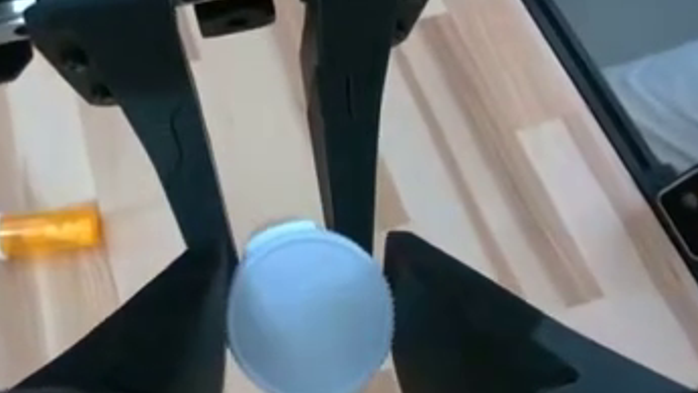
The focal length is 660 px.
The distance separating point <334, 120> and the white cap at <310, 312> is roughly 5.4 cm.
The distance separating point <622, 233> and point <318, 365> is roughly 36.2 cm.
The distance separating point <241, 193> and point <454, 379> is roughly 32.9 cm.
The distance separating point <114, 306> and point <312, 250> is roughly 30.0 cm.
The distance from the camera to point <454, 379> comes out to 8.1 cm.
